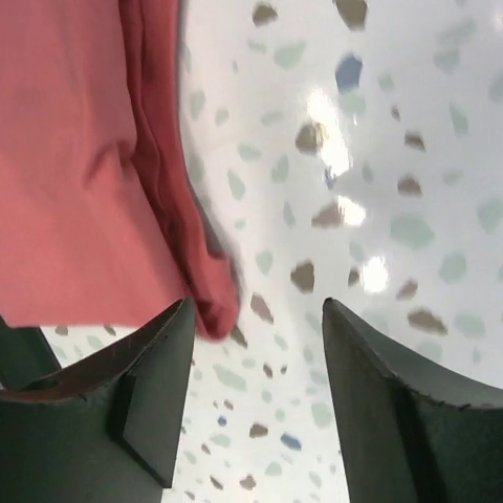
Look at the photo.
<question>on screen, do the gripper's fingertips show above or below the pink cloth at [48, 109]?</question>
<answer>Below</answer>
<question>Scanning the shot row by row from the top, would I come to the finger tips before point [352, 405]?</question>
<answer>Yes</answer>
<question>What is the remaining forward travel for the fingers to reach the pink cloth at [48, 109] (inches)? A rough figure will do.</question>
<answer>Around 5 inches</answer>
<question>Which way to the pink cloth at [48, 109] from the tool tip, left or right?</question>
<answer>Left</answer>
